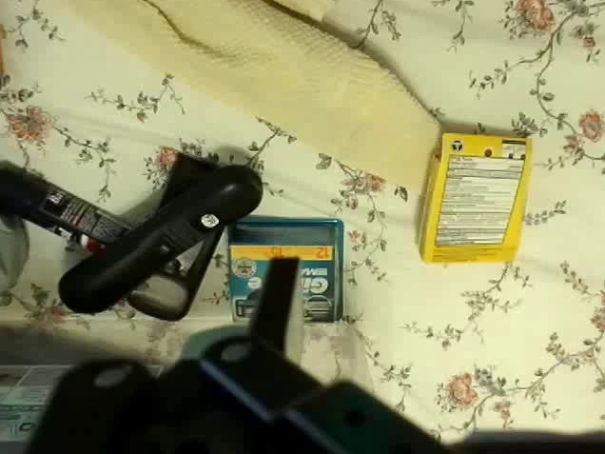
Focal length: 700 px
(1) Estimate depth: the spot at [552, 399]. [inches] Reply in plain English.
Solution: The depth of the spot at [552, 399] is 25.9 inches.
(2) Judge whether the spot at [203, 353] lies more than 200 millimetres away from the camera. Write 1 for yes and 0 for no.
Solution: 0
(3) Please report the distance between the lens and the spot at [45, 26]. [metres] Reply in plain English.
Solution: The distance from the camera to the spot at [45, 26] is 0.562 metres.
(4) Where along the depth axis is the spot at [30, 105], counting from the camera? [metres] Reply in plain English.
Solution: The distance from the camera to the spot at [30, 105] is 0.588 metres.
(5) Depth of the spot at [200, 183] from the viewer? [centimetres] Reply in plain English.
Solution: The spot at [200, 183] has a depth from the camera of 56.9 centimetres.
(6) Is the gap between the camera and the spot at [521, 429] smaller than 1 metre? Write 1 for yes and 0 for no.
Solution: 1
